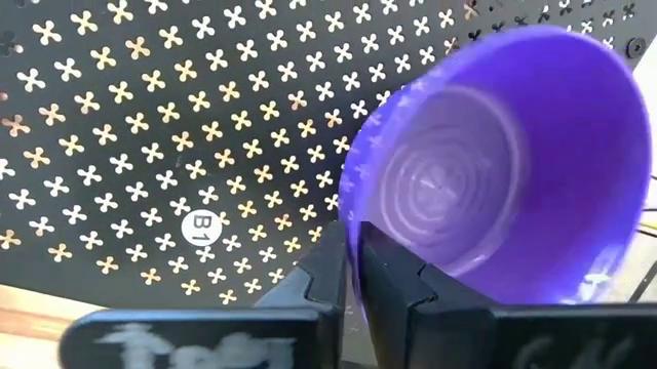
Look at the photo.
Q: depth from camera for the purple mini bowl at pixel (x=493, y=175)
Report lengths in millimeters. Roughly is fine.
A: 150
Q: What distance is the spot at (x=609, y=145) from the camera at in millimeters? Roughly is fine.
A: 127
